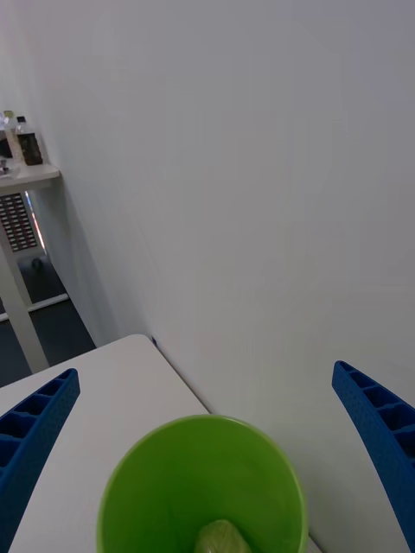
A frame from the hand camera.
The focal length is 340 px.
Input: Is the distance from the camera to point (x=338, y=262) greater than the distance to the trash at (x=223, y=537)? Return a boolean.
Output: False
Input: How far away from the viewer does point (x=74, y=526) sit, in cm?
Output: 46.1
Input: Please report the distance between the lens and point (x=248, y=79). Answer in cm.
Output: 29.3
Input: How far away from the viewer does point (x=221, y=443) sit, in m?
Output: 0.349
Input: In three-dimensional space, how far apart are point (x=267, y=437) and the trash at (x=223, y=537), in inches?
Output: 5.9
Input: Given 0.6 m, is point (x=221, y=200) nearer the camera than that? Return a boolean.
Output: True
